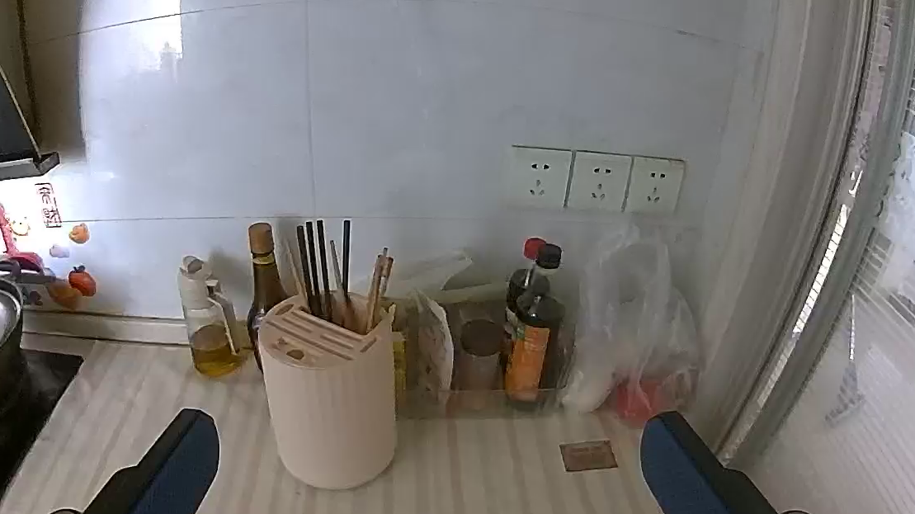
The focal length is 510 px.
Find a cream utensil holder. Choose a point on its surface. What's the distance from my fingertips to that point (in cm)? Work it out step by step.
Where the fingertips would meet: at (434, 409), depth: about 12.9 cm
Cream utensil holder: at (329, 379), depth: about 48.0 cm
Ahead = object depth - fingertip depth = 48.0 - 12.9 = 35.1 cm
Right of the fingertips: about -9.8 cm
Down from the fingertips: about 7.1 cm
Distance = sqrt(ahead^2 + right^2 + down^2) = sqrt(35.1^2 + (-9.8)^2 + 7.1^2) = 37.1 cm
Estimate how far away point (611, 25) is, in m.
0.560
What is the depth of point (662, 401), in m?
0.639
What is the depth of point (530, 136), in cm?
63.7
